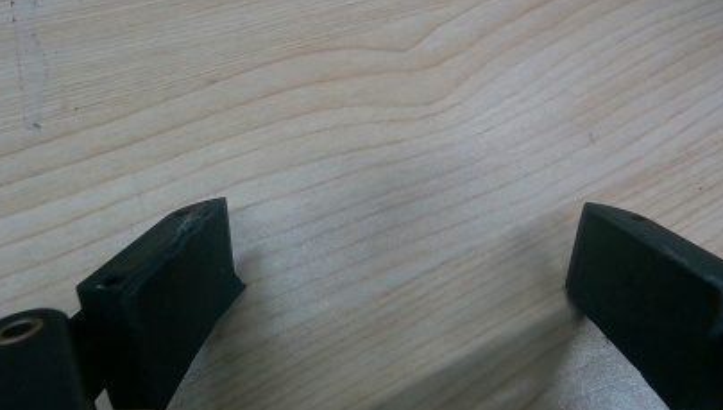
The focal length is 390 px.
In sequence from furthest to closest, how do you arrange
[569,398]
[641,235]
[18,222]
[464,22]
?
[464,22], [18,222], [569,398], [641,235]

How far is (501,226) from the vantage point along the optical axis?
0.106m

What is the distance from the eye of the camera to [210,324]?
0.270ft

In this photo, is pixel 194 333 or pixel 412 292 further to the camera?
pixel 412 292

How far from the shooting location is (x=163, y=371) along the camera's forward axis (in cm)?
6.7

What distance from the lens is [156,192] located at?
11.3 cm

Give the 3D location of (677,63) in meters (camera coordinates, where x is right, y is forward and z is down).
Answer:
(0.109, 0.132, -0.049)

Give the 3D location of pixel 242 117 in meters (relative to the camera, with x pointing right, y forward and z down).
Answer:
(-0.038, 0.124, -0.028)

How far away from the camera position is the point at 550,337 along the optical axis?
93 mm

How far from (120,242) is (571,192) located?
12.7 centimetres

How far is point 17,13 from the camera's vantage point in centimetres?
14.7

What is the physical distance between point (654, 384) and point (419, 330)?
0.047 m

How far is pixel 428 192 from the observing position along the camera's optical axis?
0.365 ft

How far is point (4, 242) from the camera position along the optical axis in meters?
0.107

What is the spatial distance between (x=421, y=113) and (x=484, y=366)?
75 millimetres

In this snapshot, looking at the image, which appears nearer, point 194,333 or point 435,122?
point 194,333

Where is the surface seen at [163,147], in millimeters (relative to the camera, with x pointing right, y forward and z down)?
(-61, 119, -18)

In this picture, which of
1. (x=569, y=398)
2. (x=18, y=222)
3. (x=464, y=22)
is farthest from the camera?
(x=464, y=22)

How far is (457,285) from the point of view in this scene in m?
0.099

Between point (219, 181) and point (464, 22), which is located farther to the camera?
point (464, 22)

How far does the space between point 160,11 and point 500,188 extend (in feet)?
0.456

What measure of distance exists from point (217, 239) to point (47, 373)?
0.038 meters

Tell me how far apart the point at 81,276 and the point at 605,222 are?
0.124 m
